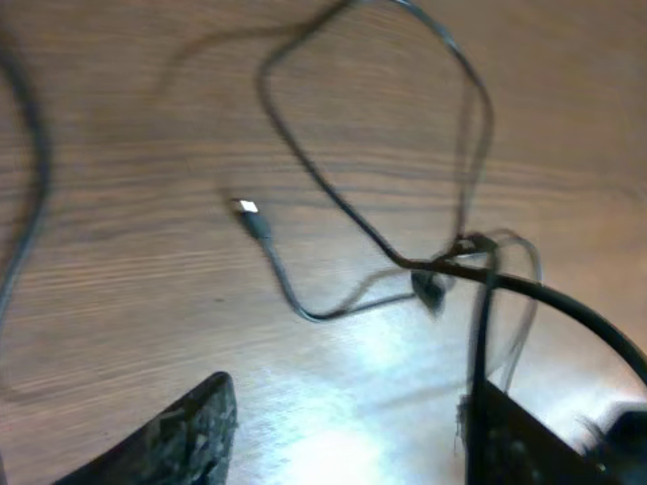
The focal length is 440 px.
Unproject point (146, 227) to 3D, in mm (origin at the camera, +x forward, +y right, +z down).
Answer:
(197, -77, -7)

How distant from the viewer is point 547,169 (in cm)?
35.5

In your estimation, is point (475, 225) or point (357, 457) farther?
point (475, 225)

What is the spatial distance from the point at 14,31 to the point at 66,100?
0.03 m

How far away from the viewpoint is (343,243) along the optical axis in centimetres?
25.6

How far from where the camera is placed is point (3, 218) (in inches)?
6.72

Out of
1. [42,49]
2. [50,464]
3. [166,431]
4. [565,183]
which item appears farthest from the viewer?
[565,183]

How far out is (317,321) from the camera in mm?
256

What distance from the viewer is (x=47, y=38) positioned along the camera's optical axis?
0.550ft

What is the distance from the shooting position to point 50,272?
18.2cm

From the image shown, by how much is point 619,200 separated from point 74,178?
48.7 cm

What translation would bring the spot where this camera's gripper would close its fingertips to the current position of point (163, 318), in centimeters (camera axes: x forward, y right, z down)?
(11.4, -8.0, 0.1)

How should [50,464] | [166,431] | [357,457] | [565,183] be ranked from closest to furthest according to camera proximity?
[166,431] < [50,464] < [357,457] < [565,183]

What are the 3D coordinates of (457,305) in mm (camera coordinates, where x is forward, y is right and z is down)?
(323, 101, 47)

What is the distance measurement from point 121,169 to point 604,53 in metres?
0.41

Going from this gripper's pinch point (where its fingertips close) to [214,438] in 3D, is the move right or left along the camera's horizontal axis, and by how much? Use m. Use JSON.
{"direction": "left", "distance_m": 0.026}

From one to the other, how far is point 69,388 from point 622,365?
60.3cm

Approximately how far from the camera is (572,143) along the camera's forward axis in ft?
1.21

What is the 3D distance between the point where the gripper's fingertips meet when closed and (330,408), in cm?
19.3

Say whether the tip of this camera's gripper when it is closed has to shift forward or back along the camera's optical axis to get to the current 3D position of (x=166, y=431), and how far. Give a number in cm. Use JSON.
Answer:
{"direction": "back", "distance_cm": 2.6}

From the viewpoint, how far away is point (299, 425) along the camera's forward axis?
264 mm

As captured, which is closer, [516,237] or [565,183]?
[516,237]

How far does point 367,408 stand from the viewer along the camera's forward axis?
0.957ft

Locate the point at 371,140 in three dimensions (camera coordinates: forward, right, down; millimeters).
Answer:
(253, 28, -59)

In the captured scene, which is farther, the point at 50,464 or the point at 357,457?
the point at 357,457

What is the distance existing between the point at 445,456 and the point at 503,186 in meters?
0.22
